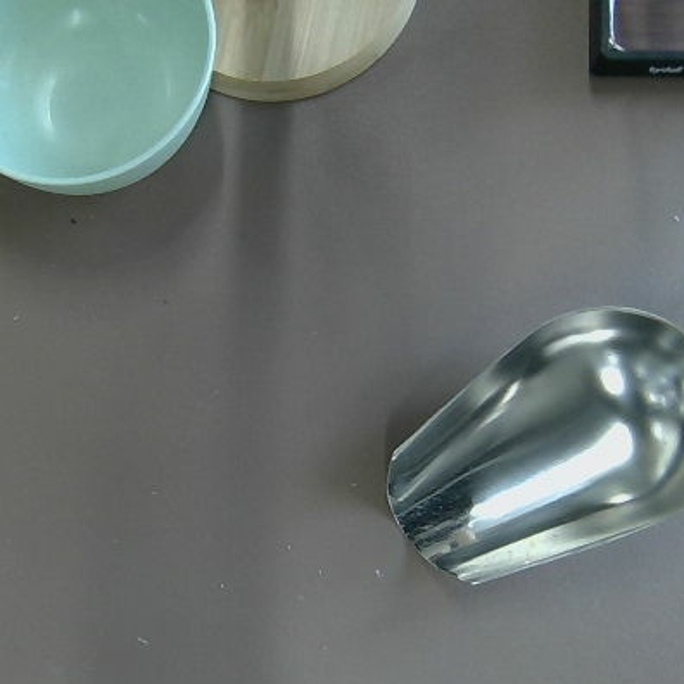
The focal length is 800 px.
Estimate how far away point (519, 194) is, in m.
0.40
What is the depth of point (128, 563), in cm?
39.2
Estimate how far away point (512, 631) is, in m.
0.37
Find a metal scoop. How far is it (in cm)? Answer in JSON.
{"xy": [562, 446], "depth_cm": 35.9}
